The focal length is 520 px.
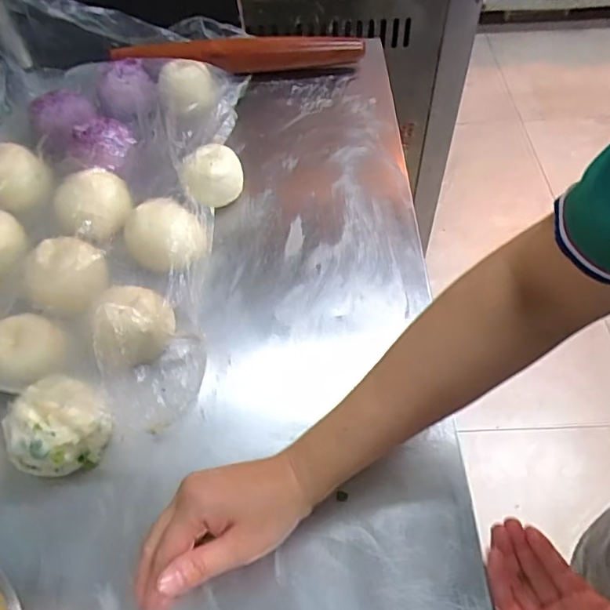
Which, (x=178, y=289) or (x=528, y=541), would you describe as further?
(x=178, y=289)

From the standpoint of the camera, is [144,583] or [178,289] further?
[178,289]

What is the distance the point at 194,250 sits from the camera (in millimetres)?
517

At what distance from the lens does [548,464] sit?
1.271m

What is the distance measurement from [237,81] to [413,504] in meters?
0.609

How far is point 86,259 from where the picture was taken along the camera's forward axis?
1.593 ft

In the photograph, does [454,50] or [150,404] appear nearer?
[150,404]

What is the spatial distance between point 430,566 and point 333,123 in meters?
0.511

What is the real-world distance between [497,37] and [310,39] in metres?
2.055

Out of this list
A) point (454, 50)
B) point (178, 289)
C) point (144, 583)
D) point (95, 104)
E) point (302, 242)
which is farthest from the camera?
point (454, 50)

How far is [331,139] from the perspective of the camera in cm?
63.8

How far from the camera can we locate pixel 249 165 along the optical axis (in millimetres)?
614

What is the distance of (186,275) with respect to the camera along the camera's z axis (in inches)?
19.85

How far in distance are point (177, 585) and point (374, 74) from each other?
0.667 m

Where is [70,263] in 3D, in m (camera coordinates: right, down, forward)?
(-0.219, -0.038, 0.481)

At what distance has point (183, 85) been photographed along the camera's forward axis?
653 millimetres

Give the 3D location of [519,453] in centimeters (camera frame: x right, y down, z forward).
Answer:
(53.0, 36.7, 127.3)

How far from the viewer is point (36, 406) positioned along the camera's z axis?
40.0 cm

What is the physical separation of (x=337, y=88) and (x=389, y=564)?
0.580m

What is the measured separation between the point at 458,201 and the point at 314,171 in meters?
1.174

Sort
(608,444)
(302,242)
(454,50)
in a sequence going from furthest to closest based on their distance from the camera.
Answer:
(608,444), (454,50), (302,242)

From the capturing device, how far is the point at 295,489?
351 millimetres

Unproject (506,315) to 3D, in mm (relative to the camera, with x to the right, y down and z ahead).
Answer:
(131, 7, 336)
